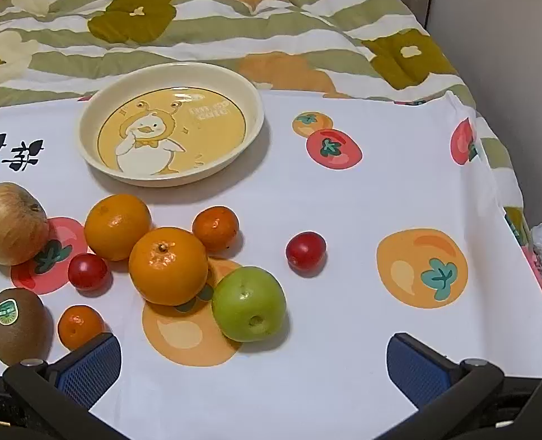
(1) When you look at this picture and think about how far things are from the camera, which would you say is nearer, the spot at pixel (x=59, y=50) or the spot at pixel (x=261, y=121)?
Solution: spot at pixel (x=261, y=121)
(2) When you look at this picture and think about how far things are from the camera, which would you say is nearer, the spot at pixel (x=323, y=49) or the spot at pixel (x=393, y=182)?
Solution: spot at pixel (x=393, y=182)
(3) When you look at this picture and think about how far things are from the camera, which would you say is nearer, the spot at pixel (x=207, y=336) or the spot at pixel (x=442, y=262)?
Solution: spot at pixel (x=207, y=336)
